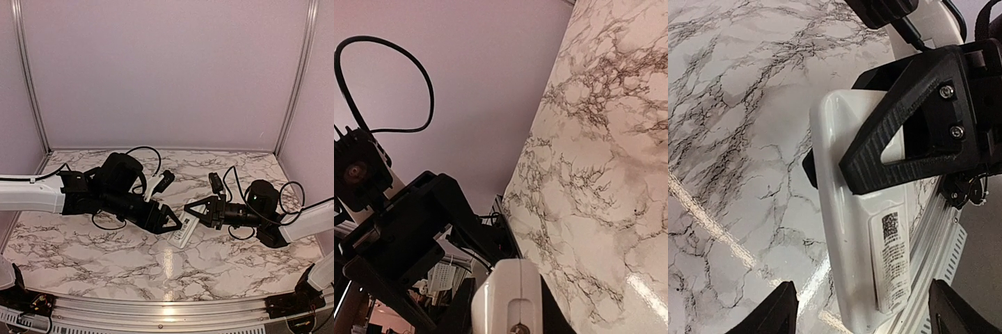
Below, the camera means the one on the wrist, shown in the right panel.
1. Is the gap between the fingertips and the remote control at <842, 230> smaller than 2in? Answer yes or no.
Yes
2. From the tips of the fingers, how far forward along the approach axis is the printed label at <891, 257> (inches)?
0.7in
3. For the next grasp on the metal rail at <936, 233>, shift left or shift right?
Right
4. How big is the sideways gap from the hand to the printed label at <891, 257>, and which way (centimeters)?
Right: 1.4cm
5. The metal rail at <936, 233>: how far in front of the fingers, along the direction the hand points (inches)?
9.5in
